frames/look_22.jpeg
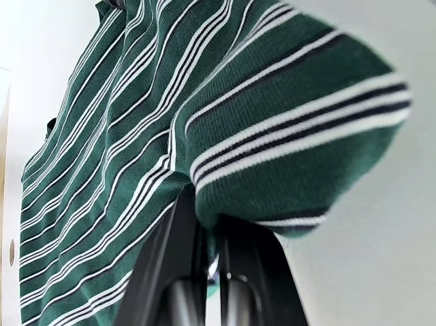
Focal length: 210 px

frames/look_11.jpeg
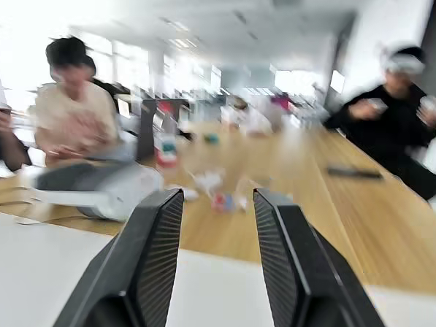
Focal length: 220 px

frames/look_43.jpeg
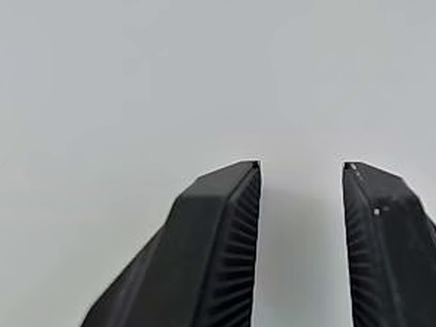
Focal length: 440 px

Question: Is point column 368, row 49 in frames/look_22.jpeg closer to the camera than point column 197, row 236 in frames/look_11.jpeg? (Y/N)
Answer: Y

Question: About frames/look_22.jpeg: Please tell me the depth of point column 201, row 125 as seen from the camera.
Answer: about 0.068 m

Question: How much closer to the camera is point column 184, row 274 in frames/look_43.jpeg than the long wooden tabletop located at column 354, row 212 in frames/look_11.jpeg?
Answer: 0.456 m

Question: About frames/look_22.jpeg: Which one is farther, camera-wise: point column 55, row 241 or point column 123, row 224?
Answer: point column 55, row 241

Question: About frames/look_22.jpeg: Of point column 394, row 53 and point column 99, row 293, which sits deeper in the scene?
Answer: point column 99, row 293

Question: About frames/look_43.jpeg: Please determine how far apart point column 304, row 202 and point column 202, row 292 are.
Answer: about 0.048 m

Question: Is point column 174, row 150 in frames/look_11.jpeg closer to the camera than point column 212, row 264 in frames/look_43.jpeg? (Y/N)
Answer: N

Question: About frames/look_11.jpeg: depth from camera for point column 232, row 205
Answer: about 0.537 m

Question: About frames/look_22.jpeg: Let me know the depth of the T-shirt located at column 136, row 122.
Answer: about 0.128 m

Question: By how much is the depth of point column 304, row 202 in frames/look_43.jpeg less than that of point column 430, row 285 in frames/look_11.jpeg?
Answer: 0.204 m

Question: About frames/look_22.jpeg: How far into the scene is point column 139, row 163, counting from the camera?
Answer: about 0.117 m

